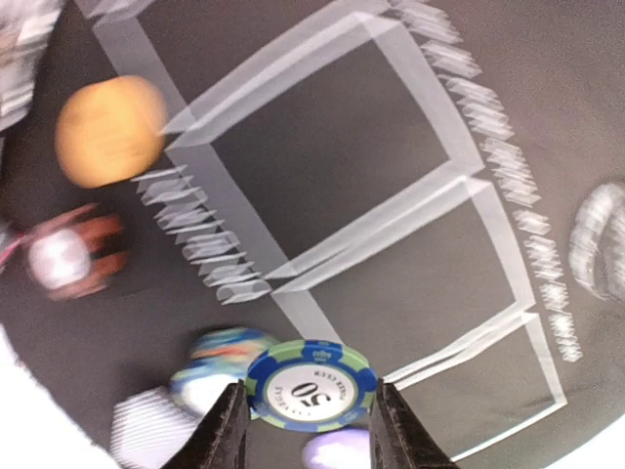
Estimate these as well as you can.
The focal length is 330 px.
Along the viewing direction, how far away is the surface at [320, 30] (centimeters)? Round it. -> 12 cm
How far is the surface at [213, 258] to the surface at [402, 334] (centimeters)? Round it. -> 10 cm
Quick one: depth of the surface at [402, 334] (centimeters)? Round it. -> 15 cm
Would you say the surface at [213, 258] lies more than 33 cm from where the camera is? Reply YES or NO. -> NO
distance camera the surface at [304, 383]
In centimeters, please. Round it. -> 9 cm
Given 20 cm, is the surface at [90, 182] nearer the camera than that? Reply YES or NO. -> YES
